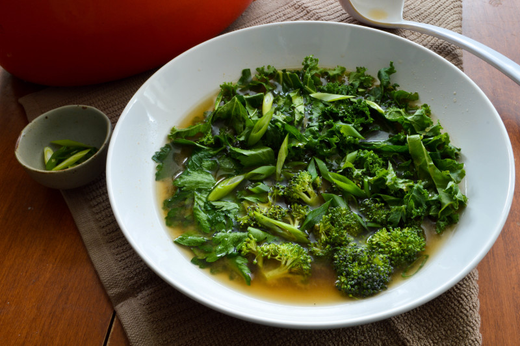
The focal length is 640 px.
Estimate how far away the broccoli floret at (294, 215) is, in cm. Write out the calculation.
Opposite edges: (305, 205), (293, 226)
Physical size ≈ 1.7 cm
Apparent size = √((305 − 293)² + (226 − 205)²) = 24 px
Distance from the camera = focal length × physical size ÷ apparent size = 640 × 1.7 ÷ 24 = 45.3 cm
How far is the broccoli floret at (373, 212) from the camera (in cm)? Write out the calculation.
Opposite edges: (360, 211), (389, 211)
Physical size ≈ 2.0 cm
Apparent size = 389 − 360 = 29 px
Distance from the camera = focal length × physical size ÷ apparent size = 640 × 2.0 ÷ 29 = 44.1 cm
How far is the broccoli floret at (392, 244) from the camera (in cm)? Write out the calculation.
Opposite edges: (366, 246), (425, 246)
Physical size ≈ 3.9 cm
Apparent size = 425 − 366 = 59 px
Distance from the camera = focal length × physical size ÷ apparent size = 640 × 3.9 ÷ 59 = 42.3 cm
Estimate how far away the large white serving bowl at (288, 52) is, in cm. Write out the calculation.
Opposite edges: (106, 174), (516, 174)
Physical size ≈ 29.7 cm
Apparent size = 516 − 106 = 410 px
Distance from the camera = focal length × physical size ÷ apparent size = 640 × 29.7 ÷ 410 = 46.4 cm
